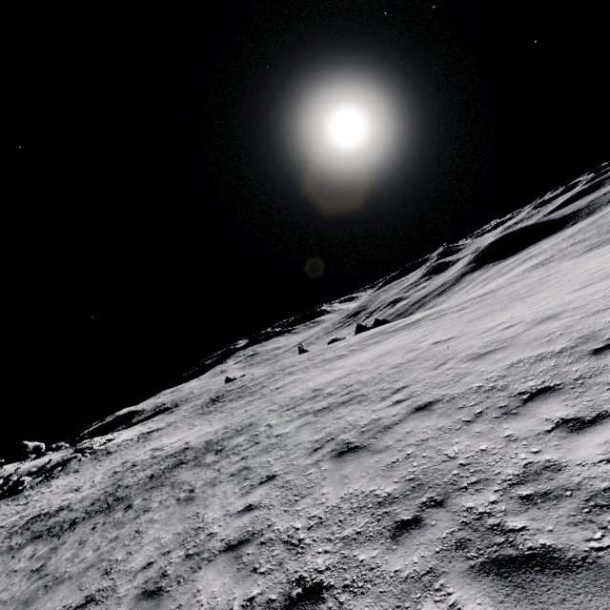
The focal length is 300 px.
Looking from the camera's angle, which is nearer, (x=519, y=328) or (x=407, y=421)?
(x=407, y=421)

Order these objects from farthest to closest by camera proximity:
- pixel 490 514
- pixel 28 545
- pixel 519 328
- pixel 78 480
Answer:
1. pixel 78 480
2. pixel 28 545
3. pixel 519 328
4. pixel 490 514

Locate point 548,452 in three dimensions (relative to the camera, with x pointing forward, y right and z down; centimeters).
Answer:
(339, 271, 164)

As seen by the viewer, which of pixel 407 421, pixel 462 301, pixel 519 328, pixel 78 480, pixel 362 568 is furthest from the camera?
pixel 78 480

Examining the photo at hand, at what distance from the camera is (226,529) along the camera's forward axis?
19.3 feet

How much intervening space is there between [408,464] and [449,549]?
175 cm

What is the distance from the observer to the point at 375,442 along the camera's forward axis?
19.7ft

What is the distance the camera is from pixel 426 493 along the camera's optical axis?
3.85 metres

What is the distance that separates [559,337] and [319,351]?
3036 centimetres

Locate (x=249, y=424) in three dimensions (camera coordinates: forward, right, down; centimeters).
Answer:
(1541, -282, 605)

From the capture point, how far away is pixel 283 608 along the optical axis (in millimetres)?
3326

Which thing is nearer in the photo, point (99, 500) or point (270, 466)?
point (270, 466)

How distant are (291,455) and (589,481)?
650 centimetres

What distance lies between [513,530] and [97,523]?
1461cm

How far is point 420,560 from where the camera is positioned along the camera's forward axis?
9.79ft

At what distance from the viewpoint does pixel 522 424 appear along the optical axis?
13.4 ft

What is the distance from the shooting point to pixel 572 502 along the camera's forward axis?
2670mm

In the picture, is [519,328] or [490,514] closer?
[490,514]

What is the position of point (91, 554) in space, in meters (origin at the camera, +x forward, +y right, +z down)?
(8.72, -6.12, 7.12)

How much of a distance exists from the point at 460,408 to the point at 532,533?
115 inches

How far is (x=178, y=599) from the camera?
451 centimetres

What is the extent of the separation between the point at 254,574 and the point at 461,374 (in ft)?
18.2

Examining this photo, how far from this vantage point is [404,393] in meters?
7.93
